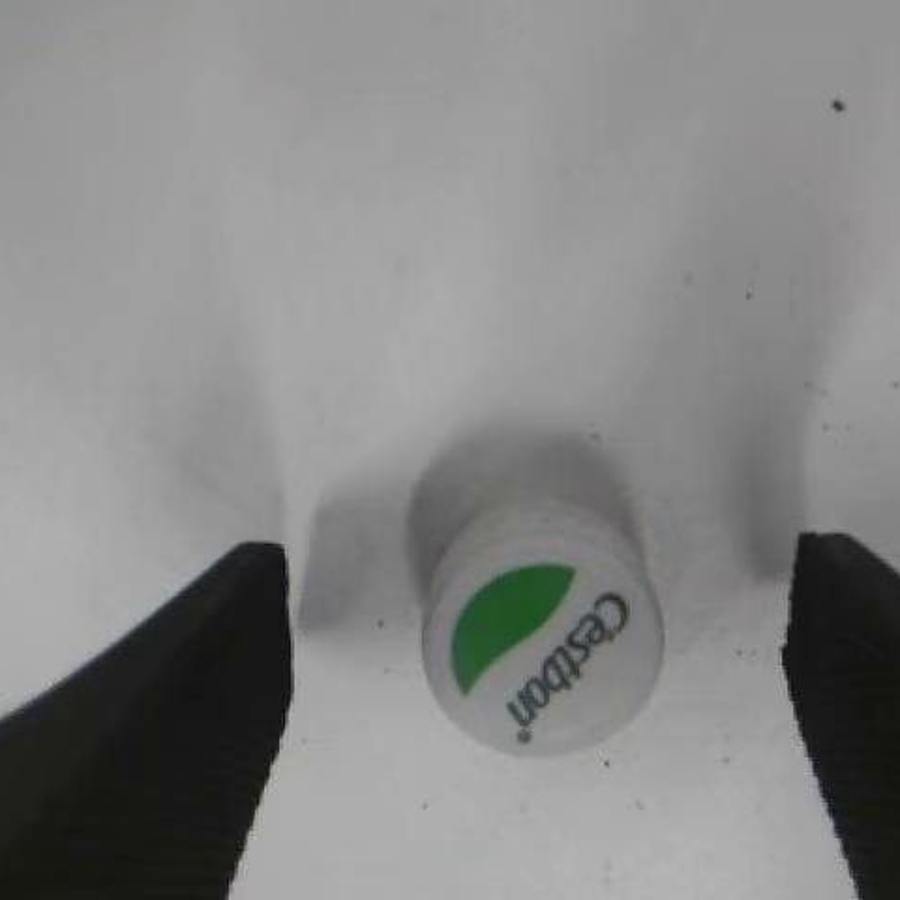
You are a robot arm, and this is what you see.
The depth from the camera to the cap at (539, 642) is 112mm.
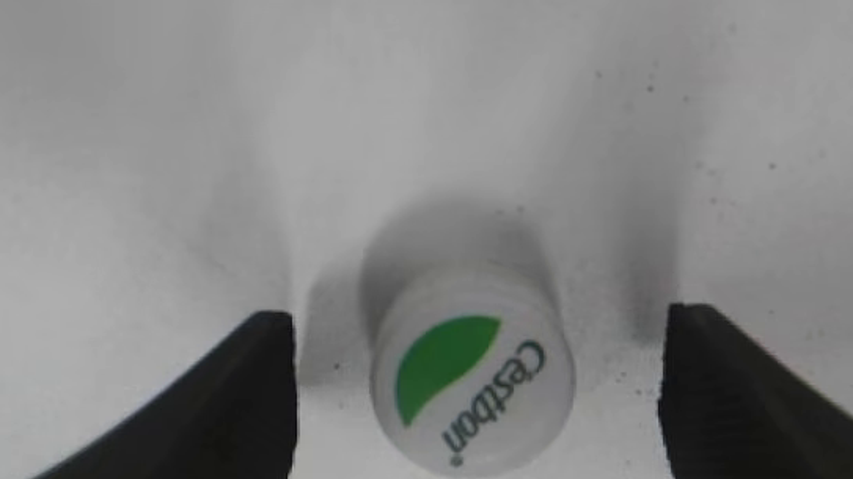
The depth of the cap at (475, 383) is 112mm.
